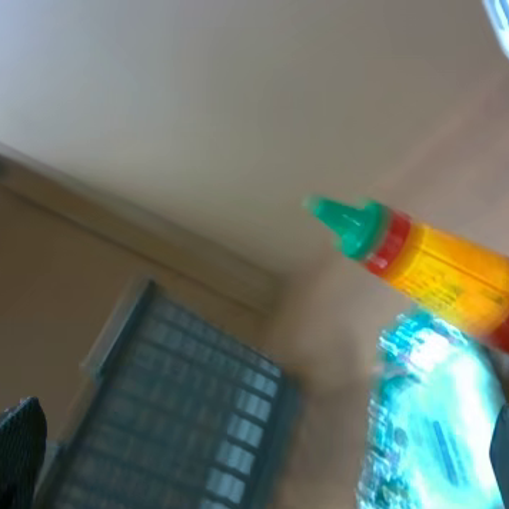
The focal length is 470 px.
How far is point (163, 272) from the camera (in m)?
1.10
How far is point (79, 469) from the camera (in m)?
0.52
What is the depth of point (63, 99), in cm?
89.4
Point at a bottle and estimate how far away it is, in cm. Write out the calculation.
Position in the image: (462, 279)
Edges: (414, 299), (447, 233)
Size in pixels = sqrt((447 - 414)^2 + (299 - 233)^2) = 74 px
Real size ≈ 4.7 cm
Distance from the camera = focal length * real size / size in pixels = 470 * 4.7 / 74 = 29.9 cm
